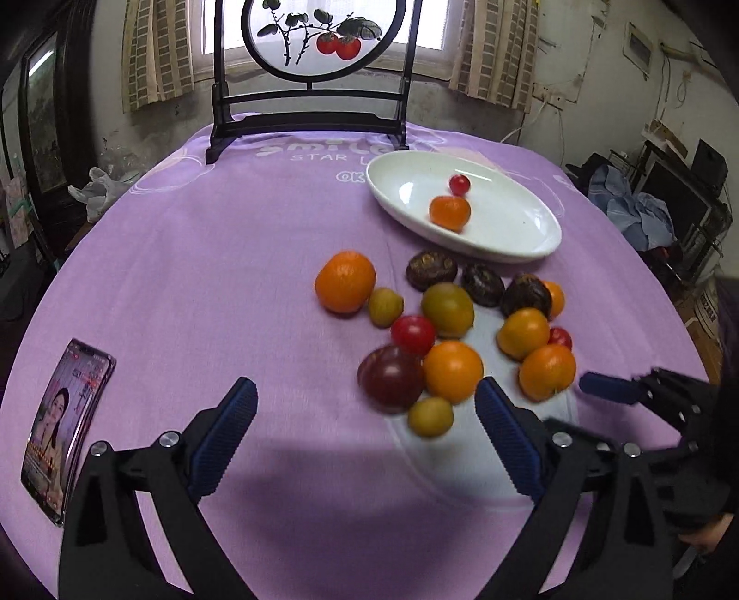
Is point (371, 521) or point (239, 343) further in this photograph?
point (239, 343)

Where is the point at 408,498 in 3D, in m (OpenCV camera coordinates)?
(0.024, 0.108, 0.129)

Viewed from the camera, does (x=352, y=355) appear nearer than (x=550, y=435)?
No

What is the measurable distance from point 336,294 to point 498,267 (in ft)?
0.578

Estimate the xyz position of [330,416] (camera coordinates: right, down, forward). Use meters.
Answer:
(-0.021, 0.067, 0.160)

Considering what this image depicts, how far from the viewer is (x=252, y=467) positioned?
132 millimetres

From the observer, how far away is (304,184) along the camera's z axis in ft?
1.107

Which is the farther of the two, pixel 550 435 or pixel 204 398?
pixel 204 398

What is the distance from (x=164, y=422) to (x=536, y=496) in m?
0.198

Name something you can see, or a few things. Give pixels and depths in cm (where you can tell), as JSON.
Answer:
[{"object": "dark purple plum", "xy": [391, 379], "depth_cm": 14.7}, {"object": "white plate", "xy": [522, 245]}, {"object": "table", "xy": [194, 286], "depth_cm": 21.3}, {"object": "phone", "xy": [65, 434]}]

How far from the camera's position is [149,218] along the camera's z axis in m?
0.269

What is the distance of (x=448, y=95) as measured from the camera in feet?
2.876

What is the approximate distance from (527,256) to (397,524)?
0.788ft

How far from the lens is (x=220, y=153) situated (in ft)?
1.374

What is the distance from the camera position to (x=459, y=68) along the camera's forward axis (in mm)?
703

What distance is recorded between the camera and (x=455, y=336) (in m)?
0.195

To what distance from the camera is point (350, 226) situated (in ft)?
0.930

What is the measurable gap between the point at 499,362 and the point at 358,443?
120 mm
